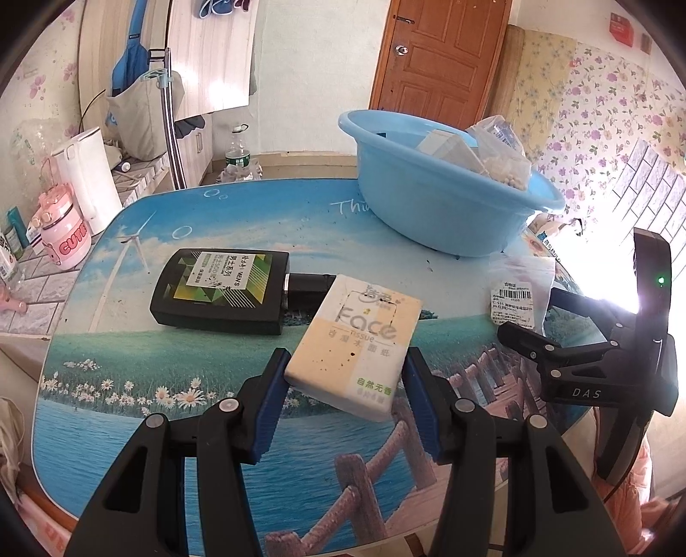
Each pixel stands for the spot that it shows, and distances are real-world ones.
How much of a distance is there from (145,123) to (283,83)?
980 mm

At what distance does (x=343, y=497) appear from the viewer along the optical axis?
0.098 m

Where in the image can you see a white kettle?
[88, 180]

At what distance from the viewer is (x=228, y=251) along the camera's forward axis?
0.548 ft

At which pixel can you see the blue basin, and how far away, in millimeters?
(433,206), 192 millimeters

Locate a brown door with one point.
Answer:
(437, 60)

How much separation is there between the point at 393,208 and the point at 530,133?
5.985ft

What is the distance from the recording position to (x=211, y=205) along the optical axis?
256 mm

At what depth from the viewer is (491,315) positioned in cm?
18.6

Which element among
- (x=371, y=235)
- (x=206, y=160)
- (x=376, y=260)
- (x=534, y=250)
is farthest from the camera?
(x=206, y=160)

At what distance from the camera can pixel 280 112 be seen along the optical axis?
4.284 ft

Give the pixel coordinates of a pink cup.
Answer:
[64, 232]

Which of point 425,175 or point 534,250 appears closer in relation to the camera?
point 425,175

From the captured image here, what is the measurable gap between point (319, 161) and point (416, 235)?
63.19 inches

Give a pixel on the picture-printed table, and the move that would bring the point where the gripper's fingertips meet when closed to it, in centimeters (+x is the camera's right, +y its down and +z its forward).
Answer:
(207,364), offset (-8.1, 1.1, 0.7)

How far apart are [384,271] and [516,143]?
0.211 m

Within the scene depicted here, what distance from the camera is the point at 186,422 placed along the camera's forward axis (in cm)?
6.9

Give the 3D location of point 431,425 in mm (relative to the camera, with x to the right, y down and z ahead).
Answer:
(28, 45, 74)

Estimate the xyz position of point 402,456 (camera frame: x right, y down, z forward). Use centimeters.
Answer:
(3.0, 9.0, 11.6)

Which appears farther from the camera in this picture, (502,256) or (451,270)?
(502,256)

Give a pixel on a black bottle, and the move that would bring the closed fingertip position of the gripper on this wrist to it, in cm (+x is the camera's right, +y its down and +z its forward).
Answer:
[221,291], offset (-7.5, -3.2, 1.8)

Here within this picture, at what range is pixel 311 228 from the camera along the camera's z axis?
0.243 metres

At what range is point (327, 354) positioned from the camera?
0.110m
